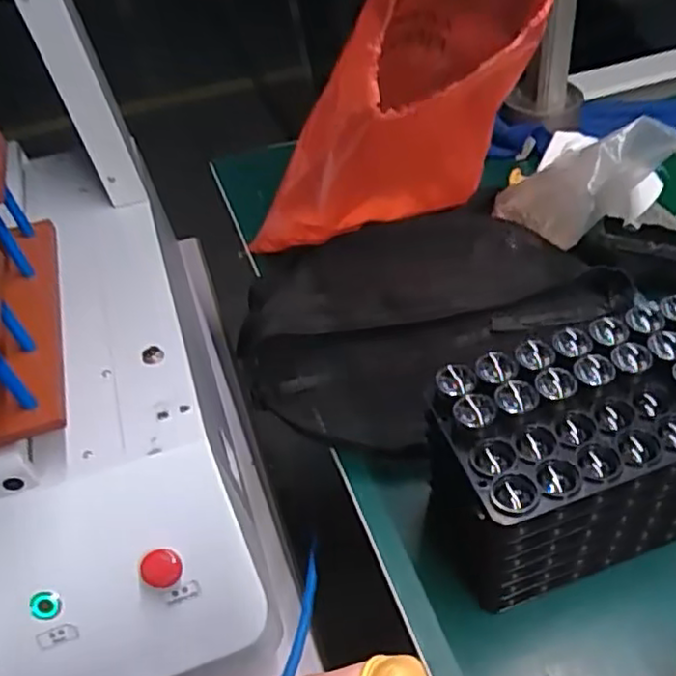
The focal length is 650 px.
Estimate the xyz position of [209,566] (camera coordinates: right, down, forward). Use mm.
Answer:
(-101, 183, 507)

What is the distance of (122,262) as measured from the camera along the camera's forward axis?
78.2 cm

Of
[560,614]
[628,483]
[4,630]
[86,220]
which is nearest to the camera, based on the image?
[628,483]

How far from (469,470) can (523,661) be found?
0.452 feet

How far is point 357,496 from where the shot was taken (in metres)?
0.431

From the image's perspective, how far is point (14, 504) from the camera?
19.98 inches

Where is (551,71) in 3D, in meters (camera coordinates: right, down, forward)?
(0.225, -0.264, 0.715)

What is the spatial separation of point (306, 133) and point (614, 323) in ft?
0.922

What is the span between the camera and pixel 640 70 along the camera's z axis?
84.2 cm

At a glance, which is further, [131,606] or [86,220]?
[86,220]

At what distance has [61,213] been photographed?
2.725 ft

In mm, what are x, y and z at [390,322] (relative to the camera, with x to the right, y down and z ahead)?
(43, -8, 522)

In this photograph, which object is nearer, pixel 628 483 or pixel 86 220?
pixel 628 483

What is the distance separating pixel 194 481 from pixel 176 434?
0.138 feet

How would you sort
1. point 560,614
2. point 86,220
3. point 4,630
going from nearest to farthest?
1. point 560,614
2. point 4,630
3. point 86,220

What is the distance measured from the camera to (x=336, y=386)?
506mm

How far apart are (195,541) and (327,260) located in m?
0.250

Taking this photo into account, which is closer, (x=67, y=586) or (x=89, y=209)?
(x=67, y=586)

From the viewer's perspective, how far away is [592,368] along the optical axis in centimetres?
33.5

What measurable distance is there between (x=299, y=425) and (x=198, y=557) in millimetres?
144

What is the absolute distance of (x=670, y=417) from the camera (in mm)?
318

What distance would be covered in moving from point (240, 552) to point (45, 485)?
0.150 metres

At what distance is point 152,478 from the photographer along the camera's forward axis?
20.29 inches
